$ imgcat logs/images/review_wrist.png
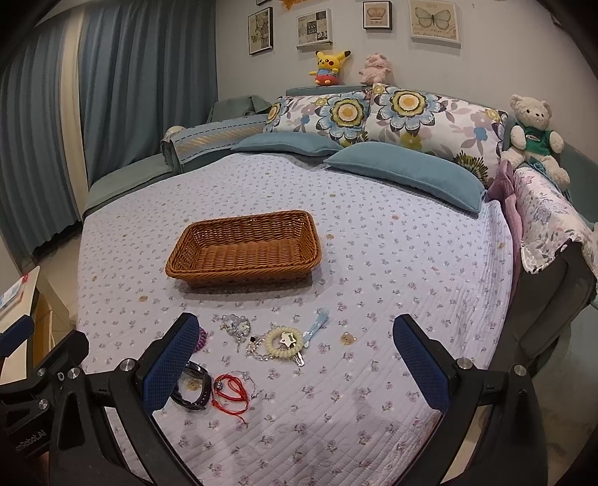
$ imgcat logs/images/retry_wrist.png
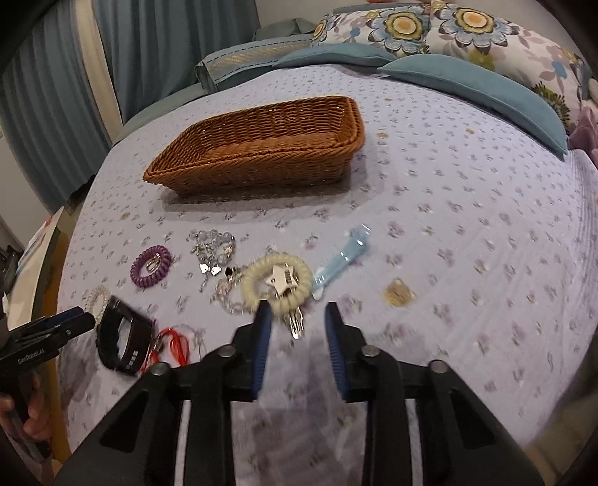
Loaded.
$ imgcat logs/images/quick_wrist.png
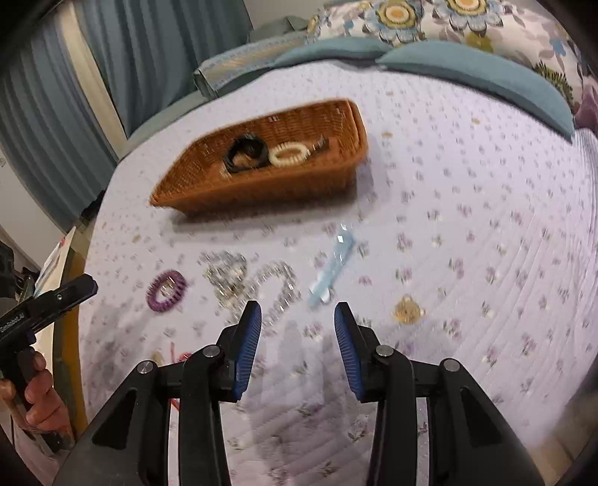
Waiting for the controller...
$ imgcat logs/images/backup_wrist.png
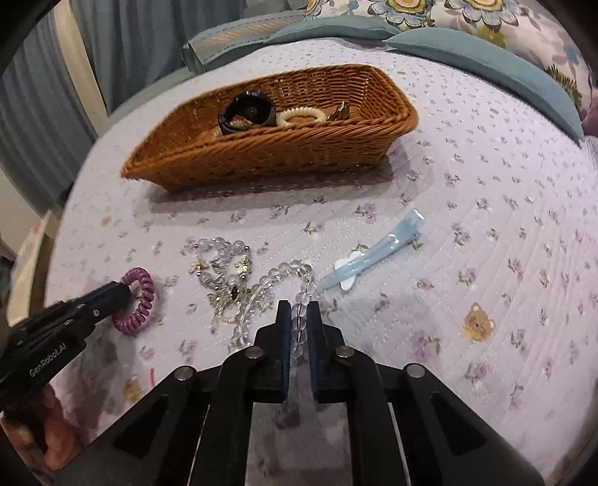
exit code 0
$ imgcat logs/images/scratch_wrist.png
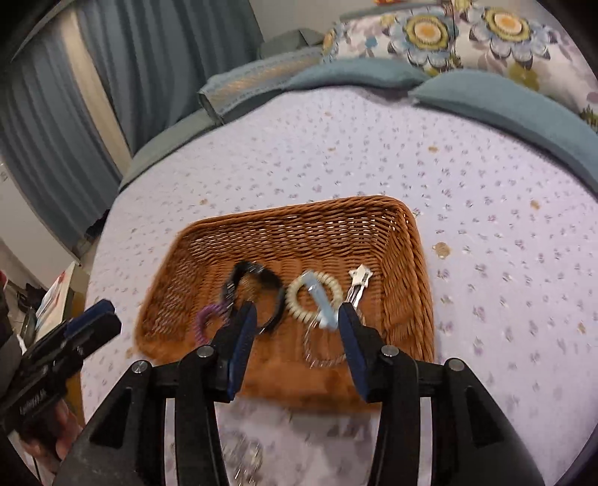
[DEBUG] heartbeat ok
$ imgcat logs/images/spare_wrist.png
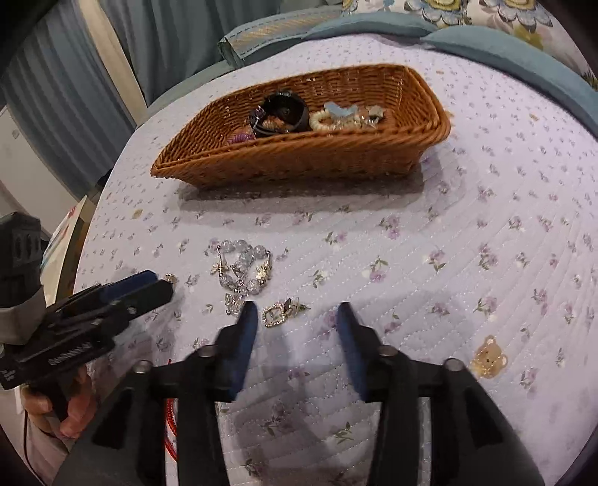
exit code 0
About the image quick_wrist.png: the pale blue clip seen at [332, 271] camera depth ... 0.19 meters
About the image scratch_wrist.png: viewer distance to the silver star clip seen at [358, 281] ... 0.21 meters
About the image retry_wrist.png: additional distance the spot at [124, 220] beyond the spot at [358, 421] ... 0.18 meters
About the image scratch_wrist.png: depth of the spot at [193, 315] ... 0.26 meters
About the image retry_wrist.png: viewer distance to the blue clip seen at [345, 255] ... 0.19 meters
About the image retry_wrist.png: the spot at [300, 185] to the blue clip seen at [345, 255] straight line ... 0.12 meters
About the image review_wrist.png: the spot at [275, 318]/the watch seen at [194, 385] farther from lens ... the spot at [275, 318]
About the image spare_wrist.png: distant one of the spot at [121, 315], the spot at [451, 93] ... the spot at [451, 93]
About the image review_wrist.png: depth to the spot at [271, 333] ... 0.32 meters
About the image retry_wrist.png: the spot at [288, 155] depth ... 0.20 meters
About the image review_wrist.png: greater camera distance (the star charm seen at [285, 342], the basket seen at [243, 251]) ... the basket
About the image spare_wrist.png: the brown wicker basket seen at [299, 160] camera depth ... 0.17 meters
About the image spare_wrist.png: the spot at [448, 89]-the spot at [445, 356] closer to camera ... the spot at [445, 356]
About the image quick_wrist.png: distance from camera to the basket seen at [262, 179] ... 0.21 meters
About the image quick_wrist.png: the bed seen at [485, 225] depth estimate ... 0.17 meters
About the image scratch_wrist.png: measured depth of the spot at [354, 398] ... 0.12 meters
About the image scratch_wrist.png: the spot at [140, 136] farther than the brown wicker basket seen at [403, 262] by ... 1.39 meters
